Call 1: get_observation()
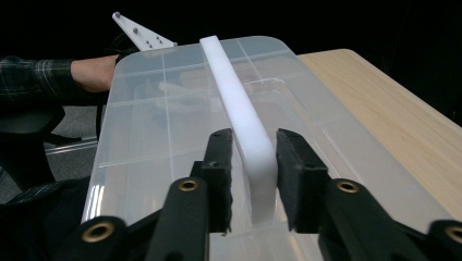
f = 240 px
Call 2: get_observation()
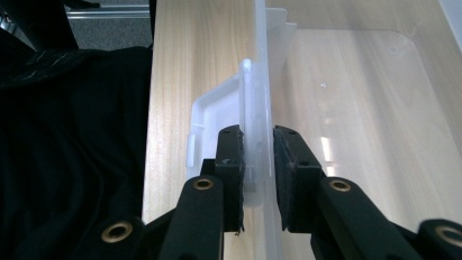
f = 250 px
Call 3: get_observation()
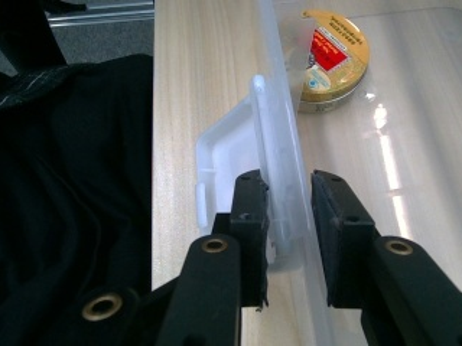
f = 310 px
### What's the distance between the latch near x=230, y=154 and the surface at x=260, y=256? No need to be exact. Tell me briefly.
Estimated: 10 cm.

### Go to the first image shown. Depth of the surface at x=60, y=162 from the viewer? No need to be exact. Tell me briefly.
Roughly 126 cm.

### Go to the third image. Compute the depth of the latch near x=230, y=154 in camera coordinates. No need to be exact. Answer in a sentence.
The camera is 17 cm from the latch near x=230, y=154.

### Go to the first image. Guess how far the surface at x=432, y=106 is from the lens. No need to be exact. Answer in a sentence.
It's 122 cm away.

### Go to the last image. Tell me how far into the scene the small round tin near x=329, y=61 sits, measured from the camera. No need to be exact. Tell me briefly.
19 cm or so.

